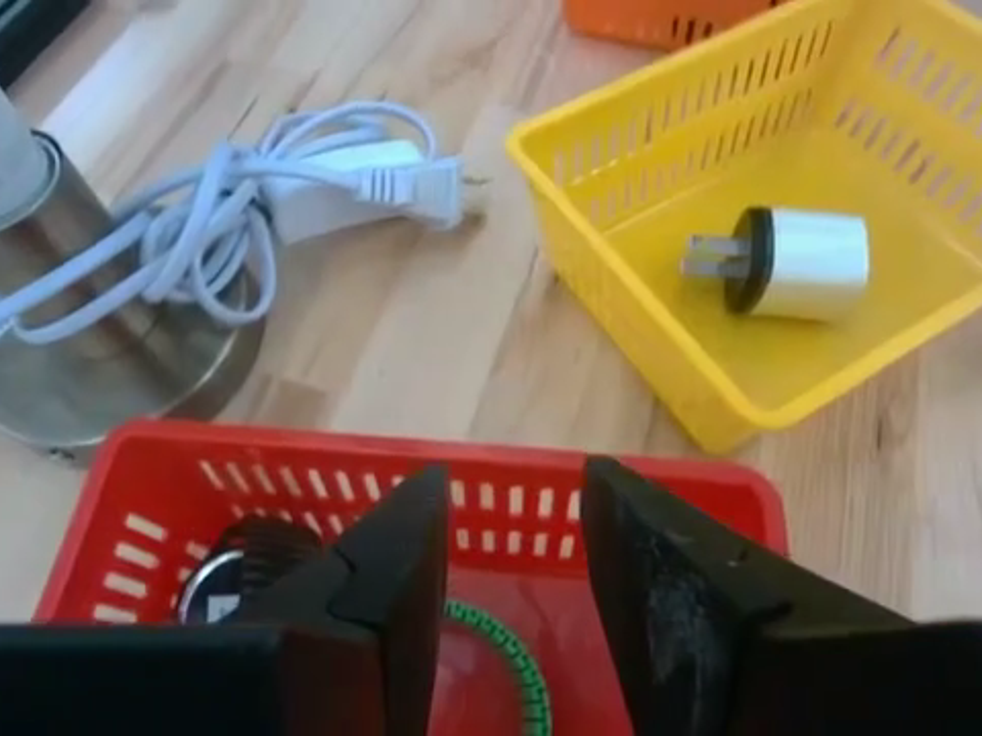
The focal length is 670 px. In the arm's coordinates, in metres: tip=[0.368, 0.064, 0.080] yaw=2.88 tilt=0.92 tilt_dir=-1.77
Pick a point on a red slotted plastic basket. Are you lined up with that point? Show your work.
Red slotted plastic basket: pixel (152, 534)
Where the gripper would land if lowered vertically: (526, 611)
Error right in the image ≈ -0.091 m
Error up in the image ≈ 0.012 m
Image right, in the arm's axes = (cos(yaw), sin(yaw)) = (cos(2.88), sin(2.88)) = (-0.966, 0.259)
Image up, in the arm's axes = (-sin(yaw), cos(yaw)) = (-0.259, -0.966)
Move = error right × image right + error up × image up = -0.091 × (-0.966, 0.259) + 0.012 × (-0.259, -0.966) = (0.085, -0.035) m
New position = tip + move = (0.368, 0.064) + (0.085, -0.035) = (0.453, 0.029) m
Distance to move = √(0.085² + (-0.035)²) = 0.092 m
Lined up (within 0.02 m)? 0.092 ≥ 0.02, so no
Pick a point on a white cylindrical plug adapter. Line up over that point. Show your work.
White cylindrical plug adapter: pixel (798, 262)
Where the gripper would land if lowered vertically: (526, 611)
Error right in the image ≈ 0.087 m
Error up in the image ≈ 0.092 m
Image right, in the arm's axes = (cos(yaw), sin(yaw)) = (cos(2.88), sin(2.88)) = (-0.966, 0.259)
Image up, in the arm's axes = (-sin(yaw), cos(yaw)) = (-0.259, -0.966)
Move = error right × image right + error up × image up = 0.087 × (-0.966, 0.259) + 0.092 × (-0.259, -0.966) = (-0.108, -0.066) m
New position = tip + move = (0.368, 0.064) + (-0.108, -0.066) = (0.260, -0.002) m
Distance to move = √((-0.108)² + (-0.066)²) = 0.127 m
Lined up to begin with (within 0.02 m)? 0.127 ≥ 0.02, so no
